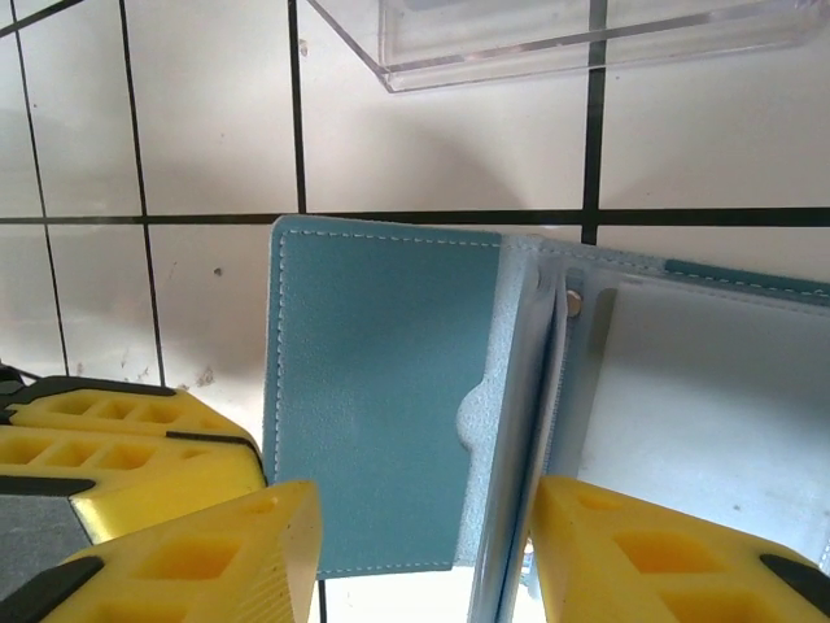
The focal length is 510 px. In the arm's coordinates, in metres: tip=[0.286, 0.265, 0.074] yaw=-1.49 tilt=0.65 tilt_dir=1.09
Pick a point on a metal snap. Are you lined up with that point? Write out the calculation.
Metal snap: pixel (571, 303)
Spot straight below the gripper: (529, 422)
Offset right in the picture ≈ 0.009 m
Offset up in the picture ≈ 0.031 m
Picture right, in the arm's axes = (cos(yaw), sin(yaw)) = (cos(-1.49), sin(-1.49)) = (0.081, -0.997)
Picture up, in the arm's axes = (-sin(yaw), cos(yaw)) = (0.997, 0.081)
Move = offset right × picture right + offset up × picture up = 0.009 × (0.081, -0.997) + 0.031 × (0.997, 0.081) = (0.032, -0.006) m
New position = tip + move = (0.286, 0.265) + (0.032, -0.006) = (0.318, 0.259) m
Distance to move = √(0.032² + (-0.006)²) = 0.033 m
Lined up (within 0.02 m)? 0.033 ≥ 0.02, so no
